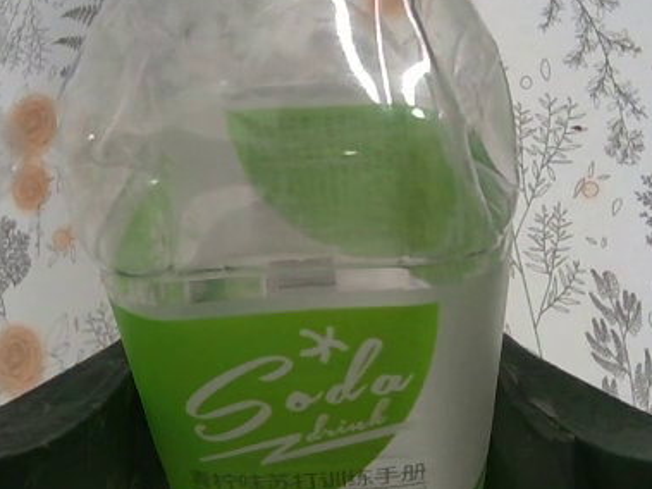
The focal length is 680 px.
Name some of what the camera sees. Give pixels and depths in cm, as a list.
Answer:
- green-labelled bottle (312, 155): 7.7 cm

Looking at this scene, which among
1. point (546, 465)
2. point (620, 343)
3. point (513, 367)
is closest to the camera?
point (546, 465)

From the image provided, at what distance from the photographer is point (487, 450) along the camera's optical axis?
0.10 meters

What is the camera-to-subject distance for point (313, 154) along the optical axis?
0.251 ft

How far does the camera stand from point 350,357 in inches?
3.15

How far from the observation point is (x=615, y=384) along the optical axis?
0.31 metres

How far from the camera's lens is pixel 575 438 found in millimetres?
73

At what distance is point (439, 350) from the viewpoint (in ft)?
0.27

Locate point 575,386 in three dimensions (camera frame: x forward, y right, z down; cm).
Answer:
(9.4, 3.5, 2.0)

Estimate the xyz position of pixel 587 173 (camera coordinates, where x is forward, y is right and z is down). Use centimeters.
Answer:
(32.4, 12.6, -3.4)

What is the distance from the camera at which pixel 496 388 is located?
0.322ft

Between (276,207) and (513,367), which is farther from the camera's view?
(513,367)

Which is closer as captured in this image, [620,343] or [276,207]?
[276,207]

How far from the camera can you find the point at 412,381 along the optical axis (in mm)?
82

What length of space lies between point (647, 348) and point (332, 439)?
0.873ft

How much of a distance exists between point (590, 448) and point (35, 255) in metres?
0.40

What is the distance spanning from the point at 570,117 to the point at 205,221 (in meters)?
0.29
